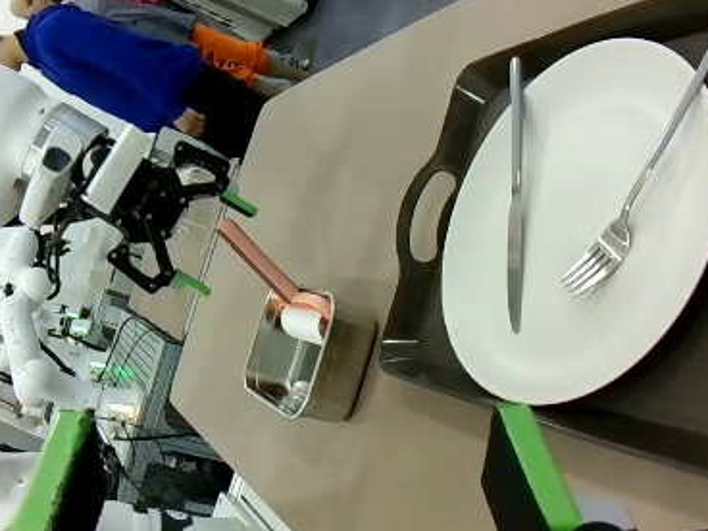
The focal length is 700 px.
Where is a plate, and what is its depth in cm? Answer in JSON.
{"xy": [599, 110], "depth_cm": 45.3}
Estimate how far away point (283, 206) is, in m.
1.02
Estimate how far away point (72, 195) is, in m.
0.61
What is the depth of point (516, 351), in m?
0.46
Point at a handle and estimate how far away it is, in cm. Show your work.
Location: (249, 251)
Edges: (220, 223), (294, 297)
Span in the image = √((294 − 220)² + (297 − 223)²) = 105 px
Actual span ≈ 10.5 cm
Distance = focal length × actual span ÷ span in the image = 700 × 10.5 ÷ 105 = 70.0 cm
